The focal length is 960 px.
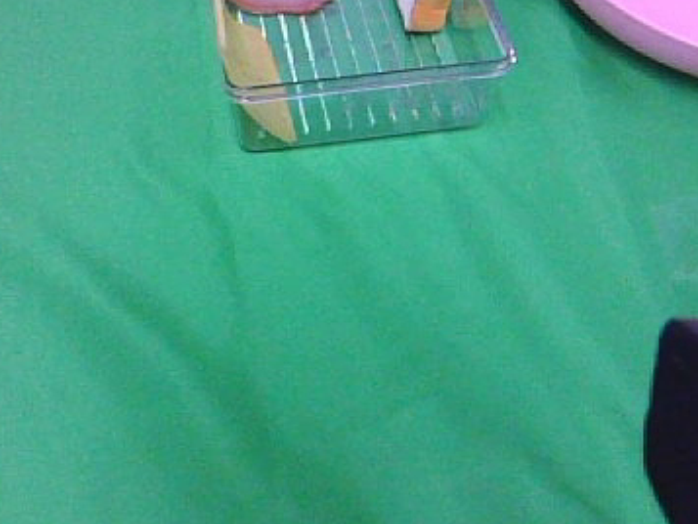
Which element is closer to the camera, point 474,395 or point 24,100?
point 474,395

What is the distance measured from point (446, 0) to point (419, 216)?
0.397 ft

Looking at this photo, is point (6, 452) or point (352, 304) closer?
point (6, 452)

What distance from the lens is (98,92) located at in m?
0.473

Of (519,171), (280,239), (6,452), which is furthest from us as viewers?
(519,171)

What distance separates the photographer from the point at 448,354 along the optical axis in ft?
1.336

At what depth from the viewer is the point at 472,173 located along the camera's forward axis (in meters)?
0.460

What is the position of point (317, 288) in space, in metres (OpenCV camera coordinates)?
(-0.014, 0.011, 0.420)

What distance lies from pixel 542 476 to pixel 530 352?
51 millimetres

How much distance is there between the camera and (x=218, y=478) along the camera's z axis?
0.373 metres

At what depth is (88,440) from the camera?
0.377 meters

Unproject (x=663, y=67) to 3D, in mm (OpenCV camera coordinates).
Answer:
(163, -101, 506)

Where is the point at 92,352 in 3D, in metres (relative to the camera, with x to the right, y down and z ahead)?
(-0.105, 0.037, 0.397)

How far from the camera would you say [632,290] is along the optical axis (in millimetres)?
431

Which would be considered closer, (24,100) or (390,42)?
(24,100)

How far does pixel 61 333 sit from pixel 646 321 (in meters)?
0.244

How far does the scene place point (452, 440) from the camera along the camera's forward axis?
388 millimetres

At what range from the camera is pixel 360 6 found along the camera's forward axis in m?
0.517

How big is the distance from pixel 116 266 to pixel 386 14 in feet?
0.678

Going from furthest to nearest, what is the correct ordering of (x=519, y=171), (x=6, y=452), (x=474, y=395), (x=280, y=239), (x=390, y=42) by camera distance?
(x=390, y=42), (x=519, y=171), (x=280, y=239), (x=474, y=395), (x=6, y=452)

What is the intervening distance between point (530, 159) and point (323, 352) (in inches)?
5.68

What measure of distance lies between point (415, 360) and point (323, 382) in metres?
0.039

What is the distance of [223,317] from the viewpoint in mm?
409
